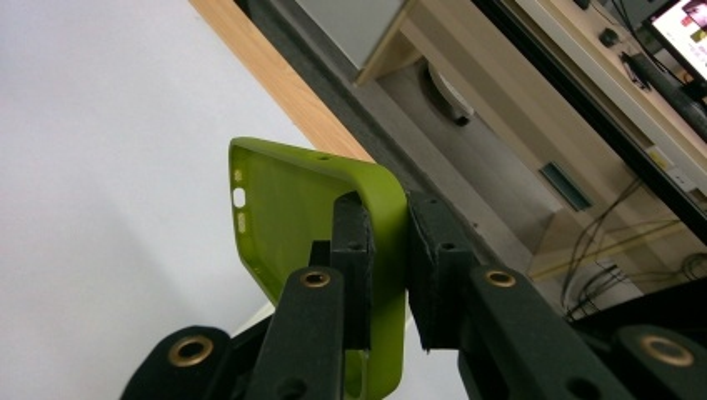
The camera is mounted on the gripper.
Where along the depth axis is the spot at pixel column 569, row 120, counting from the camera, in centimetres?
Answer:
The camera is 124.9 centimetres from the spot at pixel column 569, row 120.
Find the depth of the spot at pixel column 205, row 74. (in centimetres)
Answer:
I'd estimate 46.9 centimetres.
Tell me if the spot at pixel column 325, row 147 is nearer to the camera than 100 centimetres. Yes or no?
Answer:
yes
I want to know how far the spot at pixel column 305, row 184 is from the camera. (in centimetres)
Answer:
14.4 centimetres.
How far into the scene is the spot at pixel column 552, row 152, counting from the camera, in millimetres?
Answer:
The camera is 1322 millimetres from the spot at pixel column 552, row 152.
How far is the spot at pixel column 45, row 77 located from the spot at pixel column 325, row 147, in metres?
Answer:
They're about 0.322 metres apart.
